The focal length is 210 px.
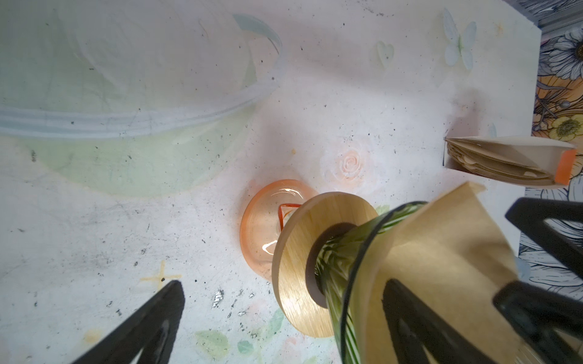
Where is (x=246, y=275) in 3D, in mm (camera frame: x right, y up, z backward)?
(-51, -96, -231)

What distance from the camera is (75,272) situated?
6.52 inches

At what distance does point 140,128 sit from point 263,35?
0.150 m

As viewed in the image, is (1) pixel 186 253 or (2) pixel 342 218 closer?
(2) pixel 342 218

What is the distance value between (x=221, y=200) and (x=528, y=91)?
733 mm

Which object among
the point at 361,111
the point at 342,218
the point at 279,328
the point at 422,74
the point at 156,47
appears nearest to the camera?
the point at 342,218

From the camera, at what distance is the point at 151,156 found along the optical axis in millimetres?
181

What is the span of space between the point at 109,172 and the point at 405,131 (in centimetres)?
37.2

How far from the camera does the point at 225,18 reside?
0.198m

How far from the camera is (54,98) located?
15.0 centimetres

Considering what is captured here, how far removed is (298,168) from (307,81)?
9.7 cm

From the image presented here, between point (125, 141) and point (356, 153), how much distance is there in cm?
25.8

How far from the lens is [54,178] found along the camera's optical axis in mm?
154

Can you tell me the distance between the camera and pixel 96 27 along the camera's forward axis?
156 mm

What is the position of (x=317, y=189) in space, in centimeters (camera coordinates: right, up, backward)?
(3.3, -0.8, -26.3)

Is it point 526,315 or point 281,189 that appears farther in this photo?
point 281,189

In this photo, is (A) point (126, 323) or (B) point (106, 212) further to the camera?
(B) point (106, 212)

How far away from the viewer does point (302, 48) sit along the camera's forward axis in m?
0.237

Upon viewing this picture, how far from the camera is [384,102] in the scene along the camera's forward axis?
0.985ft

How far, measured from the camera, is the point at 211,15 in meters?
0.192

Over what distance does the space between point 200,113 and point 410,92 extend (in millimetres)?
309

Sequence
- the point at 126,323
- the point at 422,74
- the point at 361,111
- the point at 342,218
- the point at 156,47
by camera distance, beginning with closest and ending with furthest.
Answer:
the point at 126,323 → the point at 342,218 → the point at 156,47 → the point at 361,111 → the point at 422,74

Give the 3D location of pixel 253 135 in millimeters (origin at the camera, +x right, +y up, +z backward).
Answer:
(-41, 47, -220)
